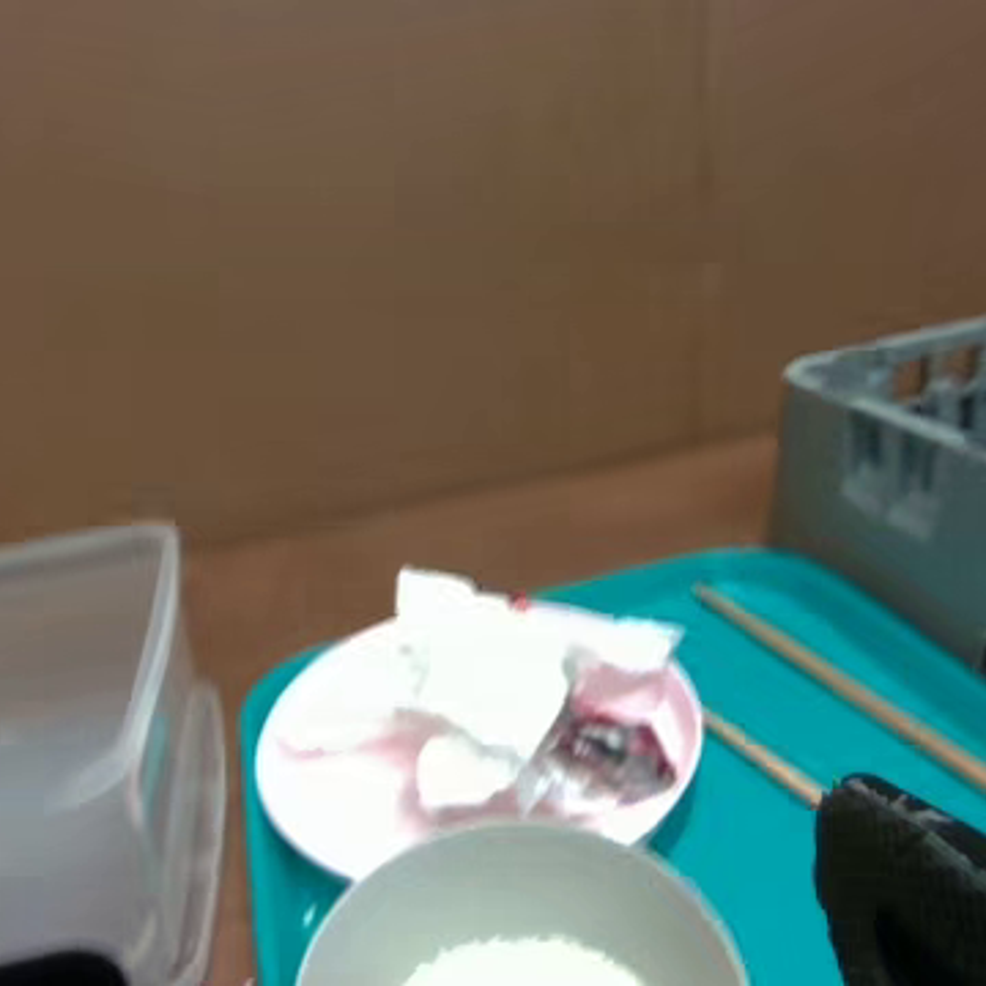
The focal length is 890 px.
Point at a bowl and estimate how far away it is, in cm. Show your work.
Position in the image: (508, 877)
Opposite edges: (338, 903), (708, 903)
Size in the image = 708 − 338 = 370 px
True size ≈ 10.7 cm
Depth = focal length × true size ÷ size in the image = 890 × 10.7 ÷ 370 = 25.7 cm
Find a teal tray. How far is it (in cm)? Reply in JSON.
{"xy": [738, 833], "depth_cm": 32.6}
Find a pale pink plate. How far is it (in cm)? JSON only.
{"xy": [335, 795], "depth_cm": 37.2}
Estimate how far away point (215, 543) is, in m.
0.63
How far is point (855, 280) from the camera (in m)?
0.64
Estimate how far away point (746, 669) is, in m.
0.42
